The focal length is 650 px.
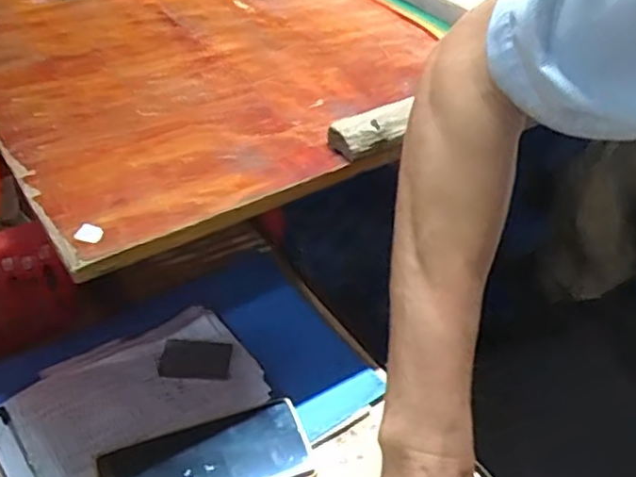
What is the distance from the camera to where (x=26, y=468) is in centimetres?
50.1

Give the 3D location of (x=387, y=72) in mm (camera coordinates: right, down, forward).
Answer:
(66, -158, 622)

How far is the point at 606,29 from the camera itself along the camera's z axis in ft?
0.976

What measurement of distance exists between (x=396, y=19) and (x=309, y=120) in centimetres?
24.8

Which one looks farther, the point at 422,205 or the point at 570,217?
the point at 570,217

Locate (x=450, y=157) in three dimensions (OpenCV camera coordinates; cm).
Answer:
(7.7, -4.6, 37.5)

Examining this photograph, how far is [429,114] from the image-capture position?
390 mm

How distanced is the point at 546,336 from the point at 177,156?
1.394 meters

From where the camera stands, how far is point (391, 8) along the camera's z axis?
2.411 feet

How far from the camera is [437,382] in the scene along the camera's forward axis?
378 millimetres

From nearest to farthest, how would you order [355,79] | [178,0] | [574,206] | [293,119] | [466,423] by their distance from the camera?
[466,423]
[293,119]
[355,79]
[178,0]
[574,206]

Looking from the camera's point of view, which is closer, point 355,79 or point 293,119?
point 293,119

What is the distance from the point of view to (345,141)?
0.500 metres

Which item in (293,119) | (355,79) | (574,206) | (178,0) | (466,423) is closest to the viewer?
(466,423)

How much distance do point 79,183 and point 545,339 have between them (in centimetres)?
144.5

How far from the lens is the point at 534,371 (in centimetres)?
165.3

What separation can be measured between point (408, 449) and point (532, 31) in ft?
0.786

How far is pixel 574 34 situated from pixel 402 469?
0.254m

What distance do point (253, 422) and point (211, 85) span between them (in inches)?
11.80

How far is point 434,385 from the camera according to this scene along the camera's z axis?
378 mm

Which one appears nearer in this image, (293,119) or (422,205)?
(422,205)

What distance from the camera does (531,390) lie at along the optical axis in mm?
1641

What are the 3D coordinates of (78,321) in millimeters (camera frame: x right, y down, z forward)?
(-232, 81, 628)
